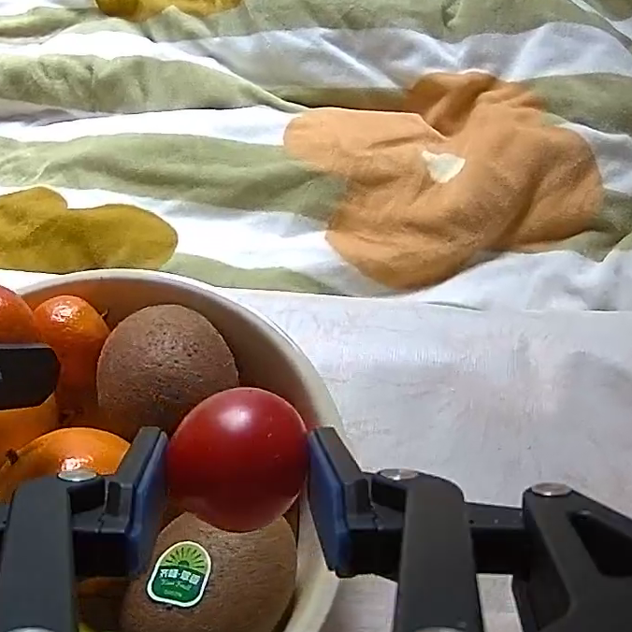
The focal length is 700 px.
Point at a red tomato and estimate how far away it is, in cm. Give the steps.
Pixel: (234, 462)
Opposite edges: (207, 522), (270, 393)
Size in the image = sqrt((270 - 207)**2 + (522 - 393)**2) = 144 px
Real size ~ 2.9 cm
Distance from the camera = focal length * real size / size in the image = 700 * 2.9 / 144 = 14.1 cm
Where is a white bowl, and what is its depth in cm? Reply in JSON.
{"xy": [270, 360], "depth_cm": 25.3}
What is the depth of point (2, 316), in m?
0.20
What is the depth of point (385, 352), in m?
0.28
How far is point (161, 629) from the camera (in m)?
0.19
